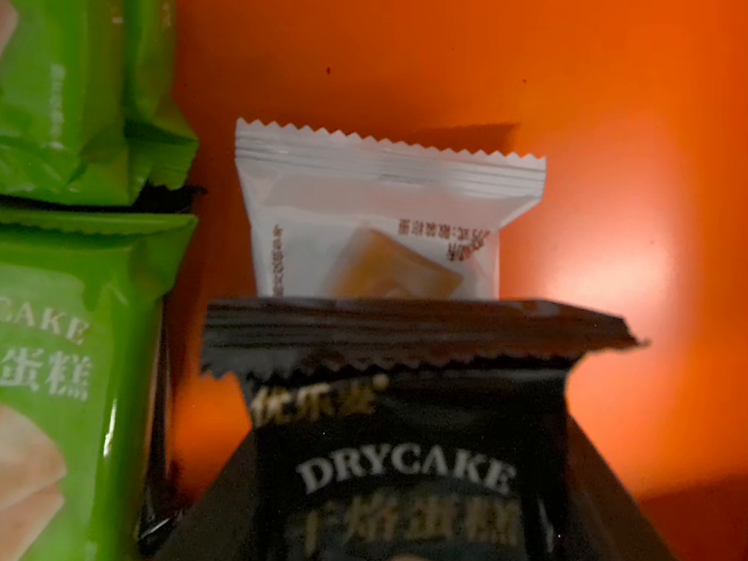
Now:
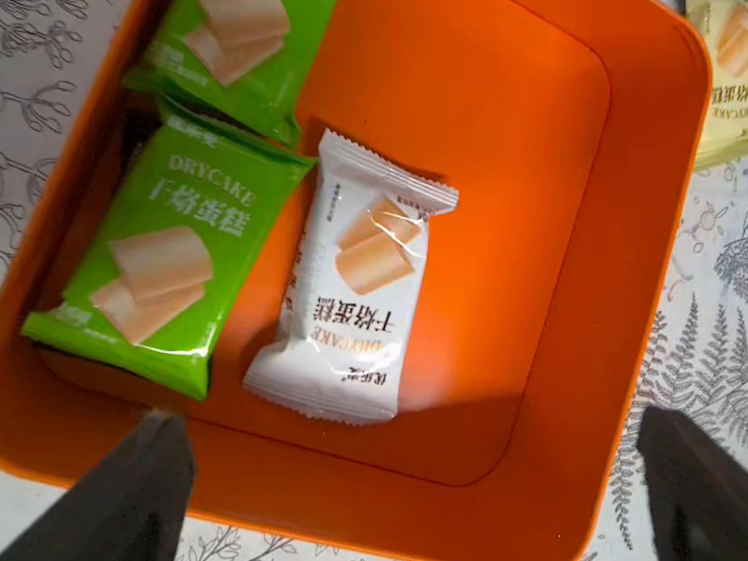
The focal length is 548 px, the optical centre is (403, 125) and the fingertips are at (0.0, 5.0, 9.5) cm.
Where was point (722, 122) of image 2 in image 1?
out of view
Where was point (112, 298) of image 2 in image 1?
out of view
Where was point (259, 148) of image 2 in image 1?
[60, 231]
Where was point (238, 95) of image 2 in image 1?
out of view
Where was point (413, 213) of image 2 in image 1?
[439, 247]
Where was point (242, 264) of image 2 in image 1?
[103, 443]
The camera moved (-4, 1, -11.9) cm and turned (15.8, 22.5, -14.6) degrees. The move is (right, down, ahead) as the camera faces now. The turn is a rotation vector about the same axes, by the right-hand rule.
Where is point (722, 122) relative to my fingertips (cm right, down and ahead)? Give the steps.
Match in image 1: out of view, so can't triangulate
Estimated depth: about 26.1 cm
Right of the camera = (x - centre x) * depth / focal length = (722 - 403) * 26.1 / 548 = 15.2 cm
Down from the camera = (y - centre y) * depth / focal length = (122 - 125) * 26.1 / 548 = -0.1 cm
Offset = (right, down, depth) - fingertips = (15.2, -0.1, 26.1) - (0.0, 5.0, 9.5) = (15.2, -5.1, 16.6) cm
Between the fingers? no
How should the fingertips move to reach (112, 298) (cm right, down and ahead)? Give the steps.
Match in image 1: out of view, so can't triangulate
Estimated depth: about 15.4 cm
Right of the camera: about -8.2 cm
Down from the camera: about 4.5 cm
Offset = (right, down, depth) - fingertips = (-8.2, 4.5, 15.4) - (0.0, 5.0, 9.5) = (-8.2, -0.5, 5.9) cm
Between the fingers? no
